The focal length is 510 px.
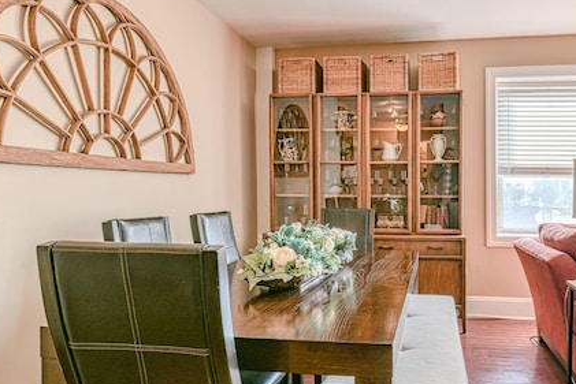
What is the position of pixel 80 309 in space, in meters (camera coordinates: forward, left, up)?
(1.14, 0.45, -0.26)

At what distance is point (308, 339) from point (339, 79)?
11.4ft

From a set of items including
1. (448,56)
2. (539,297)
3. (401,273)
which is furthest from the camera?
(448,56)

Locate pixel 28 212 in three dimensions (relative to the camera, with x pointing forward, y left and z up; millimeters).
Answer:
(2260, 1099, -92)

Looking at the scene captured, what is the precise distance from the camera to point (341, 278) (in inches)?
84.6

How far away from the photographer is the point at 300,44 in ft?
15.7

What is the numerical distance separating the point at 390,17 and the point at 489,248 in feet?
7.20

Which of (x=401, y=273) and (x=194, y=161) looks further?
(x=194, y=161)

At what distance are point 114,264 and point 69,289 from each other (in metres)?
0.14

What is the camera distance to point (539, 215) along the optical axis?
4.47 metres

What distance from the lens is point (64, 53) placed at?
2.49m

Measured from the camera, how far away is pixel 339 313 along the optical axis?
1482 mm

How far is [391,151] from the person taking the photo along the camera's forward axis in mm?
4396

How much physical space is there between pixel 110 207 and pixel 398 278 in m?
1.57

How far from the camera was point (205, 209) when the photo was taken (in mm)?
3894

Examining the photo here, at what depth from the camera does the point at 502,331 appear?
13.0 ft

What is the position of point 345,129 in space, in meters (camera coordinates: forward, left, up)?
(4.48, -0.51, 0.55)

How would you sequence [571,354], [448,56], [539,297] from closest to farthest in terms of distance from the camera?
[571,354] → [539,297] → [448,56]

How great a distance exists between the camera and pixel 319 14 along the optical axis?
3.99m

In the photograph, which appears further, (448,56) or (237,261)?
(448,56)

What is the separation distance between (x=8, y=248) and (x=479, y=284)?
149 inches

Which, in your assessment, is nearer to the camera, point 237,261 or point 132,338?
point 132,338

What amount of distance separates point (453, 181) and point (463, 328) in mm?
1257
